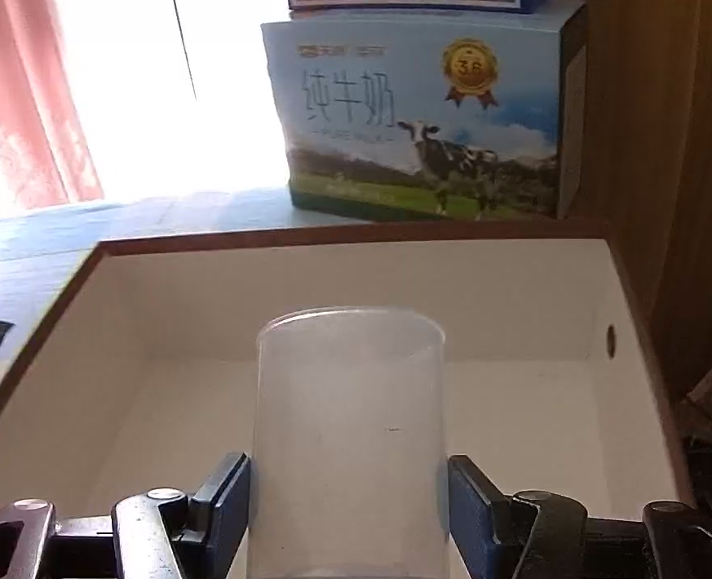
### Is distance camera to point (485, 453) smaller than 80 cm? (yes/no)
Yes

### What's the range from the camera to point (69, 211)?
73 cm

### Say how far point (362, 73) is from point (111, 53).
128 cm

